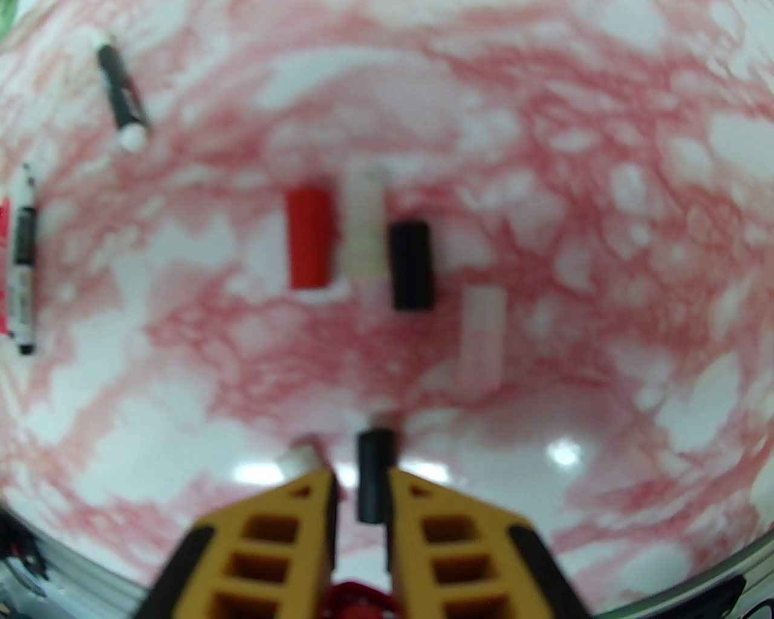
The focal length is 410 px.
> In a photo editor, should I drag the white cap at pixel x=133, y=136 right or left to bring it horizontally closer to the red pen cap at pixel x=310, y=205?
right
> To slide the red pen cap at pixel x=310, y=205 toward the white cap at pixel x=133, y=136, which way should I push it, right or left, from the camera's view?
left
